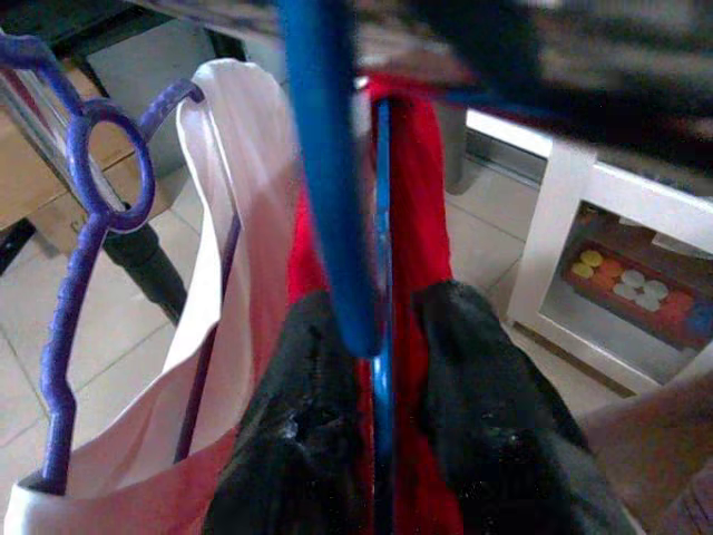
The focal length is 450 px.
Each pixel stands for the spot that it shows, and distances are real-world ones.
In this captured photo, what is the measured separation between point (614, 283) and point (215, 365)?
836 mm

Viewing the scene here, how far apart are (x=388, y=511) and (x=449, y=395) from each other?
24 mm

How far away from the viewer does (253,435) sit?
6.0 centimetres

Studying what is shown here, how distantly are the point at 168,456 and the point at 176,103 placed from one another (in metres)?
0.133

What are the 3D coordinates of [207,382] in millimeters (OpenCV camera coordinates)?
(-61, 49, 183)

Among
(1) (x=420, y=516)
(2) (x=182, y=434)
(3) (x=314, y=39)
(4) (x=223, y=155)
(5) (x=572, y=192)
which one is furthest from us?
(5) (x=572, y=192)

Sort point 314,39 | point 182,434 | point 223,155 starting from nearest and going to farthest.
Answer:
point 314,39, point 182,434, point 223,155

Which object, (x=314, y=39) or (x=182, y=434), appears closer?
(x=314, y=39)

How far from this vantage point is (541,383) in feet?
0.219

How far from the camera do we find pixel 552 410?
2.44 inches

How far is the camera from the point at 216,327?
19.7cm

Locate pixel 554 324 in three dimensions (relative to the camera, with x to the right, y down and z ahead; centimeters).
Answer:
(36.7, 11.6, 83.8)

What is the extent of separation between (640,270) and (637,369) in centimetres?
18.2

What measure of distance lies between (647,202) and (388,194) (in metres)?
0.583

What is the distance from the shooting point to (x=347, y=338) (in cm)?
7.0

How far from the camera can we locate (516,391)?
63mm

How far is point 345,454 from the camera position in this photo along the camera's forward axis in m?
0.061

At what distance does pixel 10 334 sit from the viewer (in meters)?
0.996

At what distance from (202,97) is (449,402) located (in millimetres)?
197

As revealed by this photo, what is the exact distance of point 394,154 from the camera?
132 mm

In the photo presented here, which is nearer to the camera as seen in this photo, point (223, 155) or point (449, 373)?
point (449, 373)

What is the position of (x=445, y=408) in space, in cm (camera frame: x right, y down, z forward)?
(1.3, 2.1, 6.5)

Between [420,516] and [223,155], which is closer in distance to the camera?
[420,516]
